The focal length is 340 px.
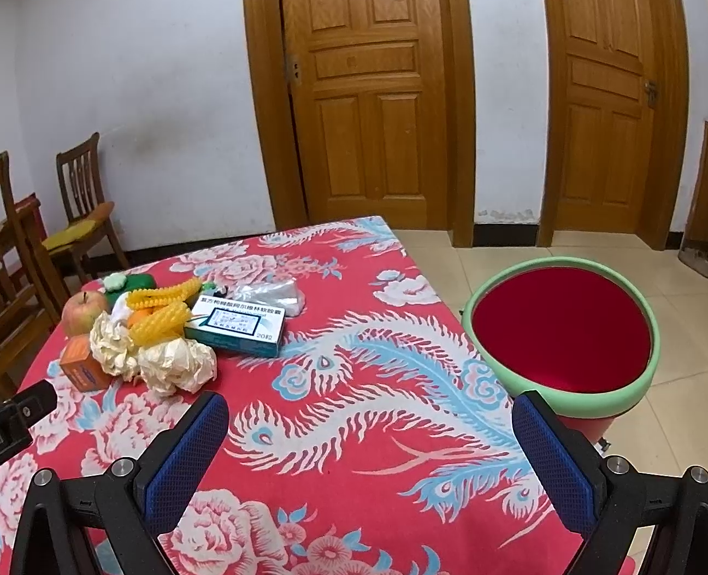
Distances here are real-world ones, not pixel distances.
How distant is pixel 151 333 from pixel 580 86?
1987mm

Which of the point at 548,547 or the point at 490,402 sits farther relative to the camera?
the point at 490,402

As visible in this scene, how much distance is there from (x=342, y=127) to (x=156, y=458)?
5.819 ft

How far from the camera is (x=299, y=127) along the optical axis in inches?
64.77

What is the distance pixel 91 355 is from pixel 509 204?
164.5 centimetres

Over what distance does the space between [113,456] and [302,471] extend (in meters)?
0.172

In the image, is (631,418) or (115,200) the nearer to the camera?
(631,418)

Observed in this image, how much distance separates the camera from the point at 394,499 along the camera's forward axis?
171 mm

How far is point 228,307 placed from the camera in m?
0.306

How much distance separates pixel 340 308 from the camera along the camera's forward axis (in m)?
0.344

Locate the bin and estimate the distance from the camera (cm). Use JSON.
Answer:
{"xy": [638, 387], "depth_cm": 22.1}

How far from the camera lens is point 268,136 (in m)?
1.423

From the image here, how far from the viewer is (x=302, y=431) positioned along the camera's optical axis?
223mm

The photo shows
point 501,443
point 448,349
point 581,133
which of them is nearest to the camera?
point 501,443

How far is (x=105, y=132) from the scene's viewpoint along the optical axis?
1.401m

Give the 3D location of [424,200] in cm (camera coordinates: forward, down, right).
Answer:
(173.4, -46.4, 37.2)

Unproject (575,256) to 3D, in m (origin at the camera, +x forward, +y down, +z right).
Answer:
(1.453, -0.167, 1.124)

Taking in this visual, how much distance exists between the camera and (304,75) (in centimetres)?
148.4
